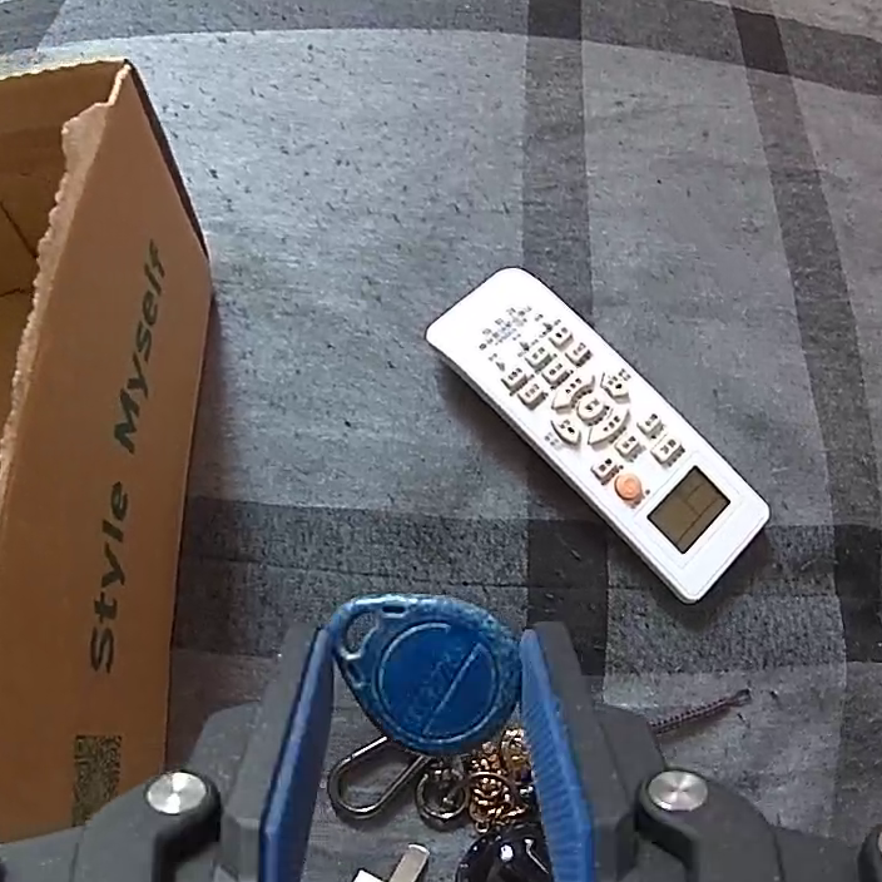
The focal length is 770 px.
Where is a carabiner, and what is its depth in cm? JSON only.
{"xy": [373, 786], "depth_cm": 23.5}
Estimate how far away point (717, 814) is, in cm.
7.2
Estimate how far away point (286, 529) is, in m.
0.261
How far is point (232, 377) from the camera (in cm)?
28.2
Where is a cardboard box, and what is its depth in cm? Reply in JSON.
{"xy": [117, 382], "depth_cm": 19.9}
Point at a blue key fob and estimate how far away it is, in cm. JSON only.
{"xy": [436, 683], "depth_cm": 11.7}
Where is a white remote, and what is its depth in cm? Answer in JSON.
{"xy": [599, 432], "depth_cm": 25.9}
